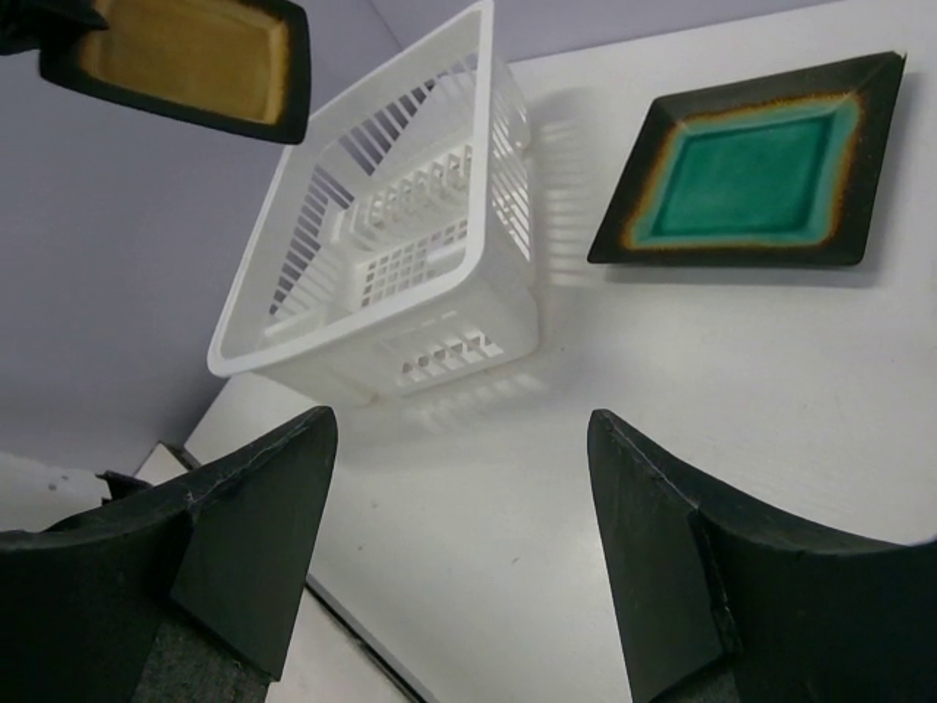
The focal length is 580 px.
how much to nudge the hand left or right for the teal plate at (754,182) Right: 22.6 cm.
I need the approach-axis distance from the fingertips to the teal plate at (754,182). 32.2 cm.
